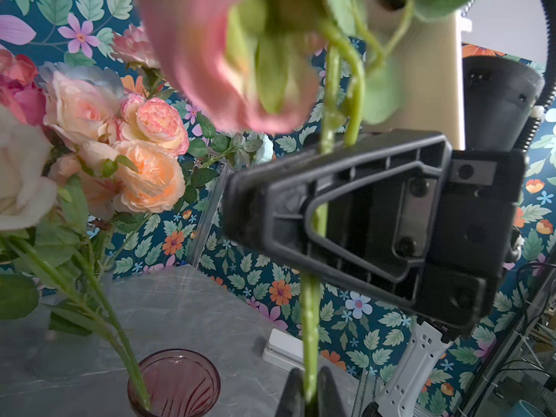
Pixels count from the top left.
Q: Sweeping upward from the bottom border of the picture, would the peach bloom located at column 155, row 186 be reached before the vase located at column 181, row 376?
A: No
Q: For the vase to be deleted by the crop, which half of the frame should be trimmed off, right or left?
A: Left
